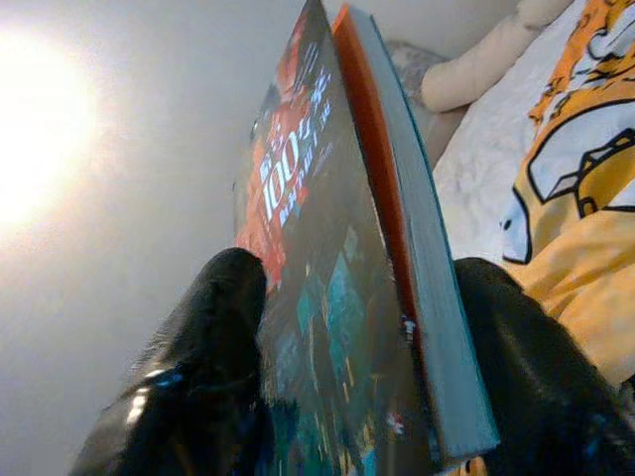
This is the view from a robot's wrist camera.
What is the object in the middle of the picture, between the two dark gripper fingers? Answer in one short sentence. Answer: It is a book with a dark, colorful cover.
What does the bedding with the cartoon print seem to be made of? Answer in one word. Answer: Fabric
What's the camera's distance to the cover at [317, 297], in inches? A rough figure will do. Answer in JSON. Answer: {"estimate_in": 5}
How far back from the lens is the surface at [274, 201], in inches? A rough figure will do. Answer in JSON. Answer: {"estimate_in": 7}
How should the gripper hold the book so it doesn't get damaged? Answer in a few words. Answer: Firmly but gently, keeping it closed
